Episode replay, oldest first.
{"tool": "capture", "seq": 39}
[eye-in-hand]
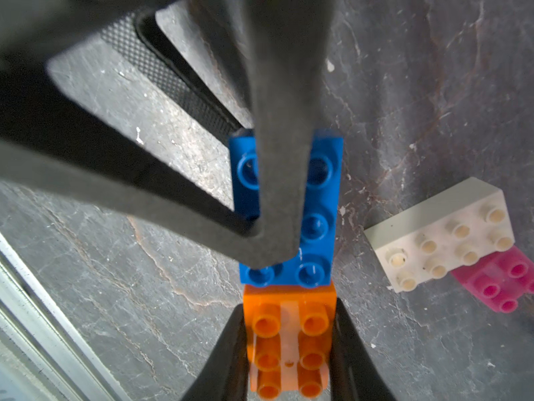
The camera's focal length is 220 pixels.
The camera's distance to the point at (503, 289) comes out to twelve centimetres.
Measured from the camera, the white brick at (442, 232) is eleven centimetres away.
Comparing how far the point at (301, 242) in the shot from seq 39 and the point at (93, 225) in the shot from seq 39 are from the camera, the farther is the point at (93, 225) in the shot from seq 39.
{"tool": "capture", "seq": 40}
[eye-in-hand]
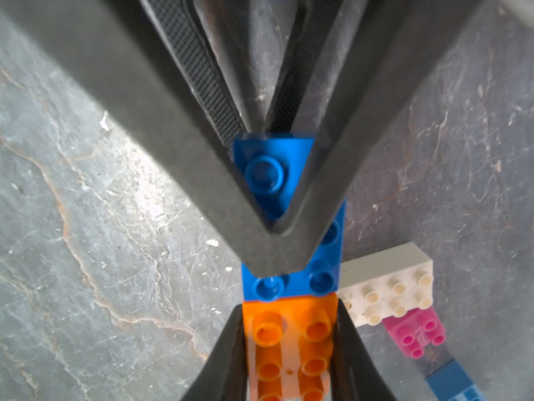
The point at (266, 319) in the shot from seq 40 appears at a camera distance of eight centimetres.
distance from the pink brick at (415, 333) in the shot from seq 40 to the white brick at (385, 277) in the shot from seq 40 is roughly five centimetres
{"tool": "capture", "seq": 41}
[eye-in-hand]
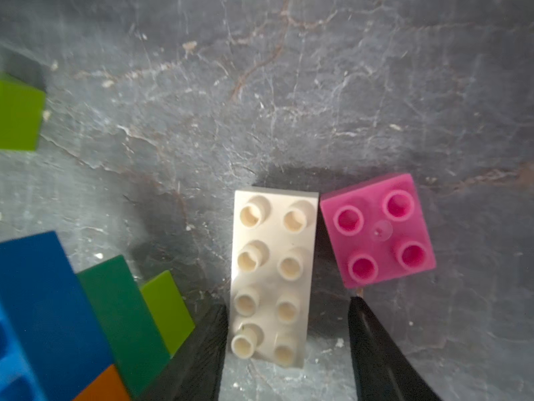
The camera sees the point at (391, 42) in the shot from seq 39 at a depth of ten centimetres.
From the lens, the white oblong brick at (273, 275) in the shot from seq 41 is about nine centimetres away.
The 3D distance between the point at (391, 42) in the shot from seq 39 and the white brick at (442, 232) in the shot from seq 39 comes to nine centimetres.
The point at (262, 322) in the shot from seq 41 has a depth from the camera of nine centimetres.
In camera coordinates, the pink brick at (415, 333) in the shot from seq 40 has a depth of thirteen centimetres.
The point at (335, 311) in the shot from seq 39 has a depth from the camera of eight centimetres.
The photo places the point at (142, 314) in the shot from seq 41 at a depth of ten centimetres.
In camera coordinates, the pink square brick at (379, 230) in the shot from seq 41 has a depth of eight centimetres.
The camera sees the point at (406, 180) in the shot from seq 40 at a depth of twelve centimetres.
